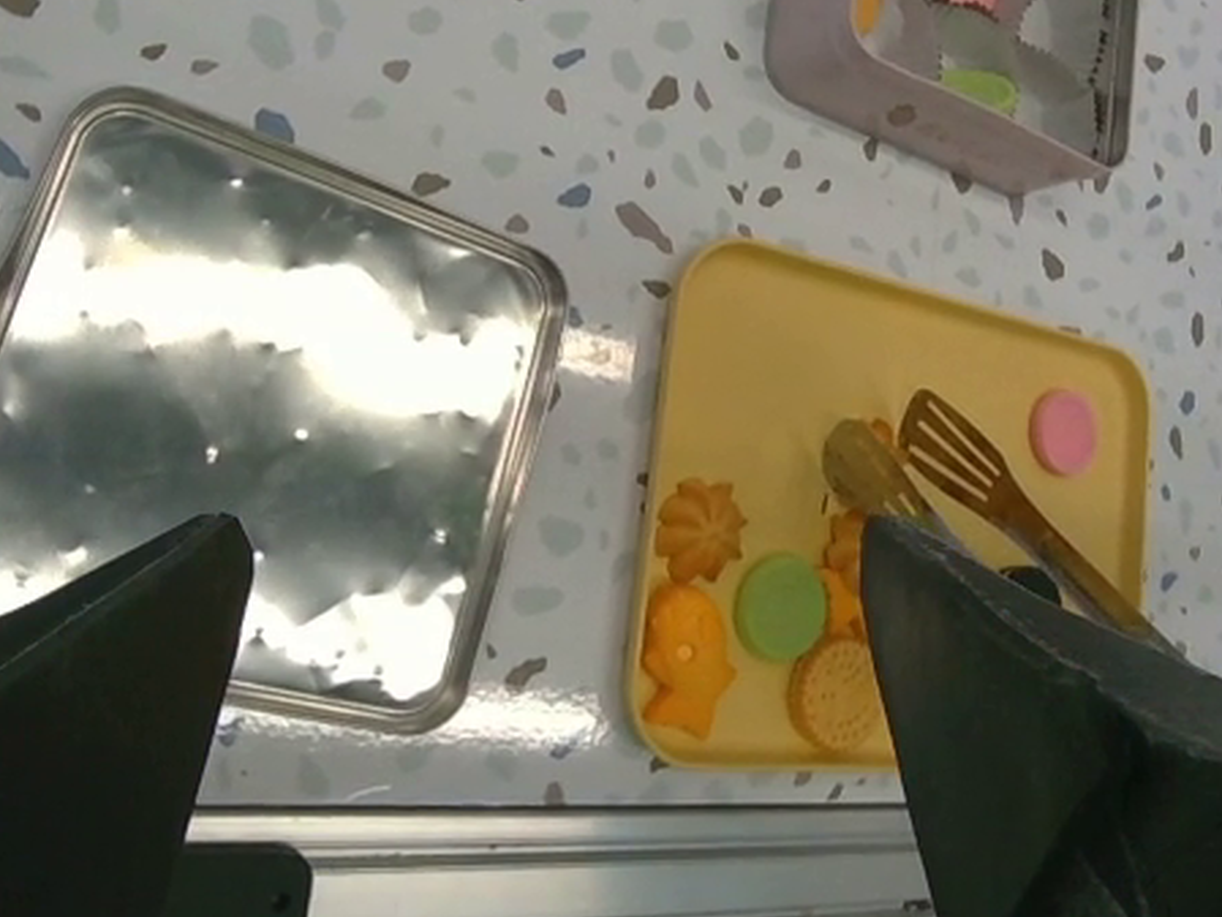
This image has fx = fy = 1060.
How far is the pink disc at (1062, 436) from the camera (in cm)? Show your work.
Physical size: about 4.4 cm
Edge pixels: (1062, 390), (1062, 474)
Size in the image = 474 - 390 = 84 px
Distance from the camera = focal length * physical size / size in the image = 1060 * 4.4 / 84 = 55.5 cm
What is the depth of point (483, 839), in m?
0.390
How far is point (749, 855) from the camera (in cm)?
44.4
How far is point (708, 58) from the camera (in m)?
0.469
